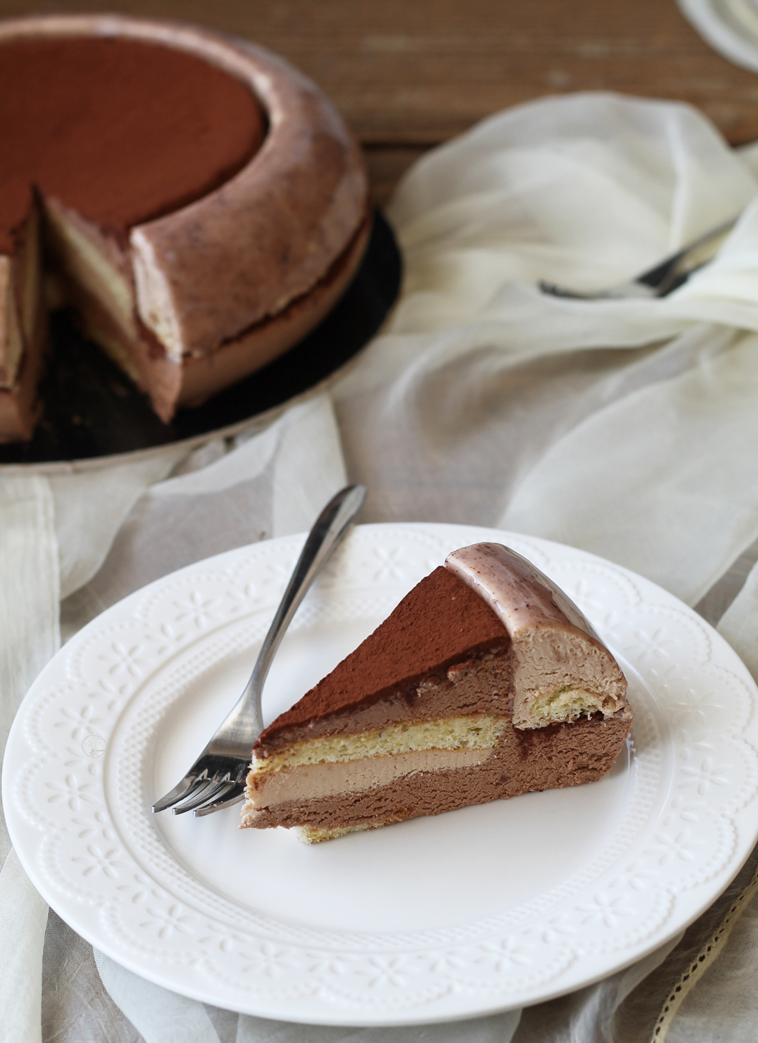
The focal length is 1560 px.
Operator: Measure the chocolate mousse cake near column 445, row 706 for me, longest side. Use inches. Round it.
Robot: About 4 inches.
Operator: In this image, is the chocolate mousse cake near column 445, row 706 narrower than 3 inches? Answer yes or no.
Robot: Yes.
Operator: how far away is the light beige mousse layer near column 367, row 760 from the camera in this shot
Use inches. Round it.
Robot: About 17 inches.
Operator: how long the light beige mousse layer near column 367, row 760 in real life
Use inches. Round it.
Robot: About 3 inches.
